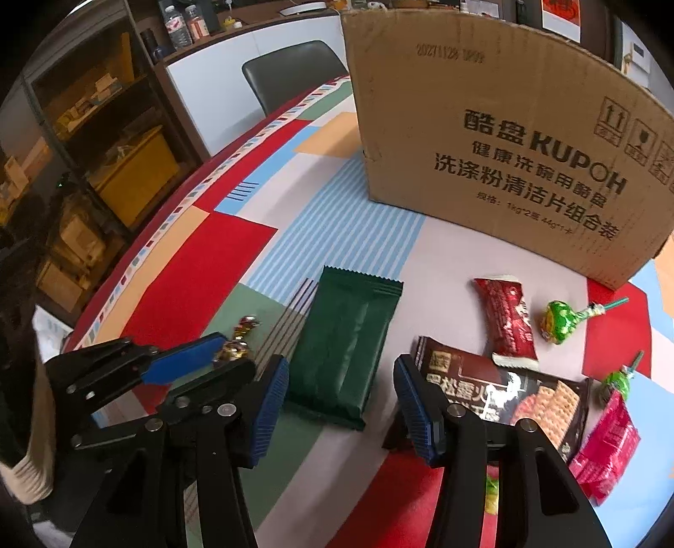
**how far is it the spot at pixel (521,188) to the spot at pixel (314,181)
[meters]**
0.181 meters

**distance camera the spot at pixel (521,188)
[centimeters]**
11.8 centimeters

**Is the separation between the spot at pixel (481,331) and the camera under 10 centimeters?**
no

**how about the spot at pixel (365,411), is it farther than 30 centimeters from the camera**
no

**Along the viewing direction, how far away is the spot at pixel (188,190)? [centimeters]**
27.9 centimeters

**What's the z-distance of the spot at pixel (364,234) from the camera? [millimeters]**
188 millimeters

